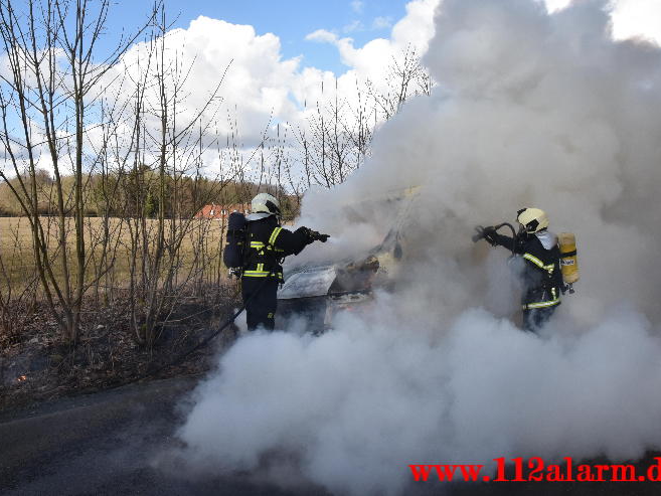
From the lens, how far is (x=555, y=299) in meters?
4.93

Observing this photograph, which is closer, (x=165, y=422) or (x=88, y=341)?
(x=165, y=422)

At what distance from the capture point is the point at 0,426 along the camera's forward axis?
4340mm

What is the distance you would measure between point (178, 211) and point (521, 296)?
419 cm

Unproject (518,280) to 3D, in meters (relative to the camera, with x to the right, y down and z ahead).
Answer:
(1.92, 0.33, 5.29)

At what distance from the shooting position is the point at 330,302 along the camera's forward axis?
4.80 meters

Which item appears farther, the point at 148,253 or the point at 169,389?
the point at 148,253

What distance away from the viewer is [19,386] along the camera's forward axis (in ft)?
17.6

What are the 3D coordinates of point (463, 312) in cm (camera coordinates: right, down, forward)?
(140, 68, 546)

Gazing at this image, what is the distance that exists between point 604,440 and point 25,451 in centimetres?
412

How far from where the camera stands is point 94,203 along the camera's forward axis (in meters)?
6.47

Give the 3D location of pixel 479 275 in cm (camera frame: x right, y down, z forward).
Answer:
(171, 31, 598)

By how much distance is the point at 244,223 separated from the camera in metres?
5.14

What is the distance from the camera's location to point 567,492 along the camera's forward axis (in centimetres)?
305

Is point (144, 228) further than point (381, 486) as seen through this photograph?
Yes

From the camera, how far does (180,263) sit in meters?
7.08

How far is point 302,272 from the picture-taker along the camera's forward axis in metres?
5.69

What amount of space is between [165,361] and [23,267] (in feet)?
9.73

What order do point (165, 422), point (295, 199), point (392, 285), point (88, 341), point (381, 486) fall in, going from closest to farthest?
point (381, 486) → point (165, 422) → point (392, 285) → point (88, 341) → point (295, 199)

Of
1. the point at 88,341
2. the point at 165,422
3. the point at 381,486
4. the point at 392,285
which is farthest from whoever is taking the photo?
the point at 88,341

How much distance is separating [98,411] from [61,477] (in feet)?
4.26

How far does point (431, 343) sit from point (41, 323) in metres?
5.20

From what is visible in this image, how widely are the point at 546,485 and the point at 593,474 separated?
0.38m
